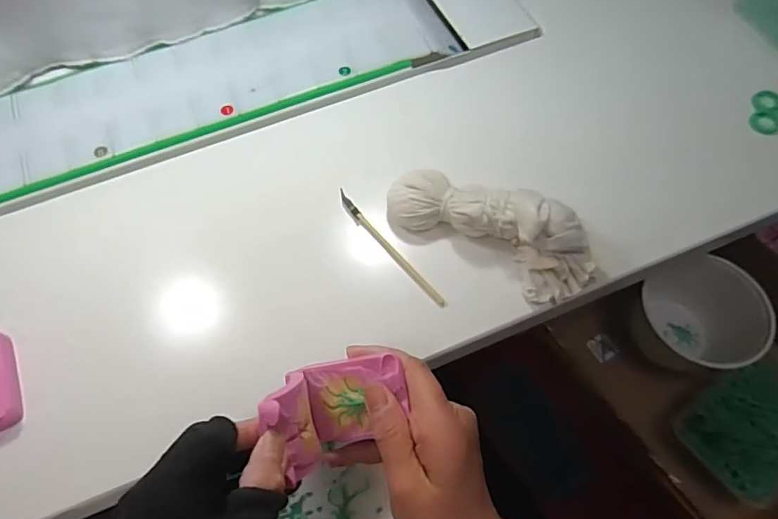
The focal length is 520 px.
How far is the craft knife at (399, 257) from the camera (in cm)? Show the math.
Edge pixels: (339, 196), (443, 308)
Real size across the view ≈ 11.9 cm
Size in the image = √((443 − 339)² + (308 − 196)²) = 153 px
Depth = focal length × real size ÷ size in the image = 520 × 11.9 ÷ 153 = 40.4 cm
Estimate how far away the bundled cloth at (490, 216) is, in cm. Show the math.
Edge pixels: (403, 175), (595, 280)
Real size across the view ≈ 16.3 cm
Size in the image = √((595 − 403)² + (280 − 175)²) = 219 px
Depth = focal length × real size ÷ size in the image = 520 × 16.3 ÷ 219 = 38.7 cm
